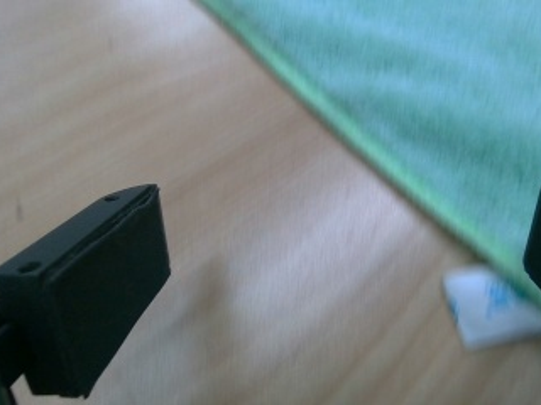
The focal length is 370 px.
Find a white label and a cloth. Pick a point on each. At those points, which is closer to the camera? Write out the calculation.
White label: pixel (494, 307), depth ≈ 10.9 cm
Cloth: pixel (506, 93), depth ≈ 14.3 cm
Comparison: 10.9 < 14.3
Closer to the camera: white label
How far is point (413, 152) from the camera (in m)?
0.132
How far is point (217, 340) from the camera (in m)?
0.106
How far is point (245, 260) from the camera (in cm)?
11.6
